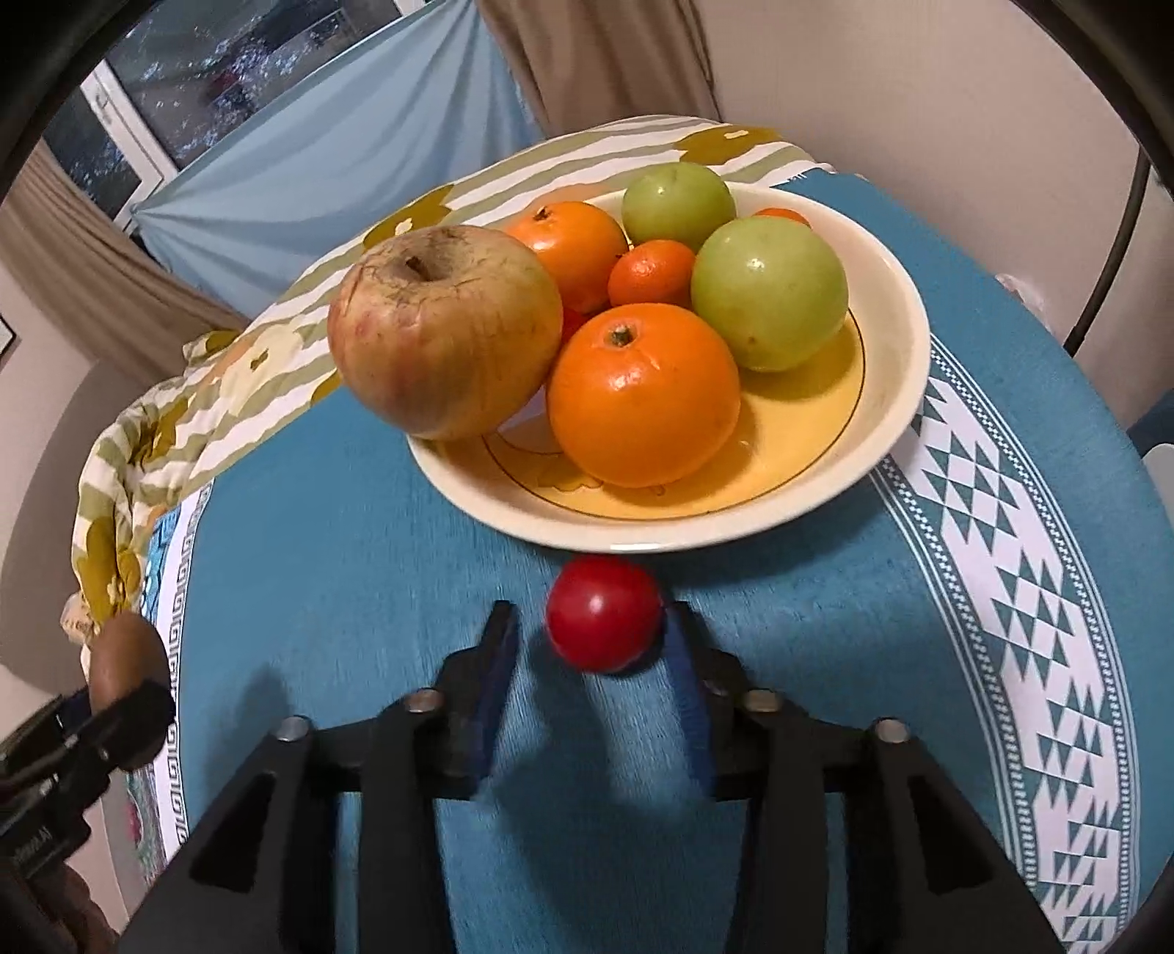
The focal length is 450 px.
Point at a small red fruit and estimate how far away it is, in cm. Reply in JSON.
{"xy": [605, 607], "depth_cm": 10.9}
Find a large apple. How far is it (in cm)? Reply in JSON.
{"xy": [768, 286], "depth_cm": 11.5}
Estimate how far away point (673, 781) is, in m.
0.10
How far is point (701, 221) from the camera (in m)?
0.16
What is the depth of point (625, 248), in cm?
17.0
